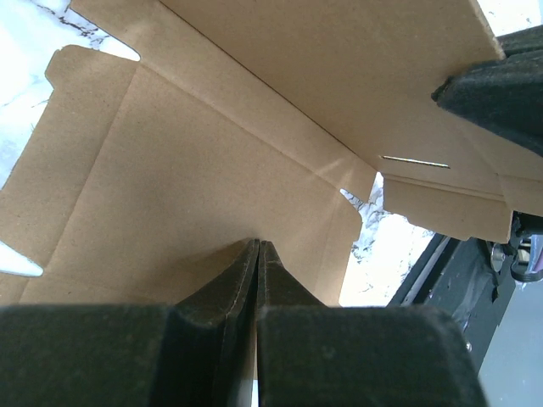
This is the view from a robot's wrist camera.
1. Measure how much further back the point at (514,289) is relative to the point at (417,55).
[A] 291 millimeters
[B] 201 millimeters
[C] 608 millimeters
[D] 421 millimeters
[A] 291 millimeters
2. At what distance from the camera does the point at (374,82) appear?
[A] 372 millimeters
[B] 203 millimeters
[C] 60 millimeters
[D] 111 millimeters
[D] 111 millimeters
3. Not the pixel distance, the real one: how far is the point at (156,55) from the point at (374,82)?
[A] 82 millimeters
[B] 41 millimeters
[A] 82 millimeters
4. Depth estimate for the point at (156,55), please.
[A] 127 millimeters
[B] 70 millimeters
[A] 127 millimeters
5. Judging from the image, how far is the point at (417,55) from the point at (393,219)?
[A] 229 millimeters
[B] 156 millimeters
[B] 156 millimeters
